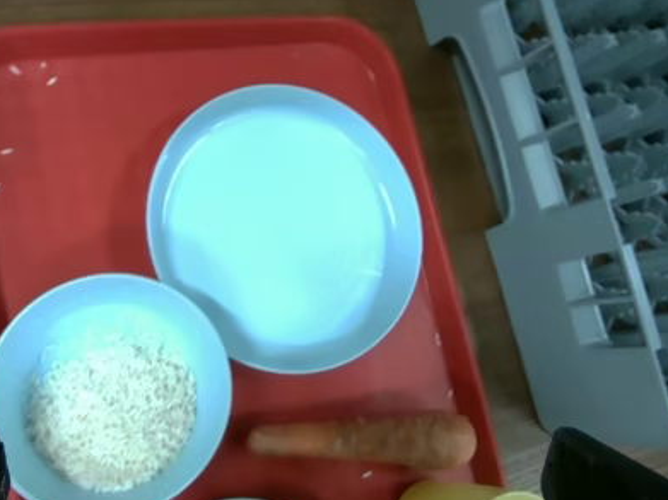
Tell me the along-axis distance from the gripper's tips to the carrot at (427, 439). Measure in millimeters. Return JSON.
Answer:
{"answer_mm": 186}
Tell me the along-axis distance from the gripper's tips to the bowl at (105, 302). Measure in millimeters. Return JSON.
Answer:
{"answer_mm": 189}
what's the side-to-side gap from the fingers to the carrot
Measure in millimeters. Return JSON. Count right as positive.
Answer:
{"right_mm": 92}
right shift needed to reach the bowl at (105, 302)? Return JSON.
Answer:
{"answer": false}
